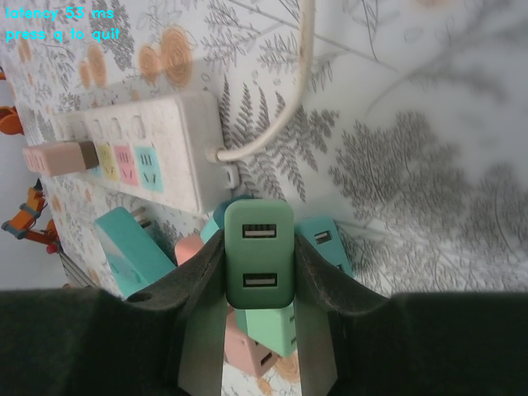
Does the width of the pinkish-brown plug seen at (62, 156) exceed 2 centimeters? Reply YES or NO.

YES.

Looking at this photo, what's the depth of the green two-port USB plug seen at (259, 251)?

It's roughly 11.8 centimeters from the lens.

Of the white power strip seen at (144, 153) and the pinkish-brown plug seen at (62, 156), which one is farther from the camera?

It's the pinkish-brown plug.

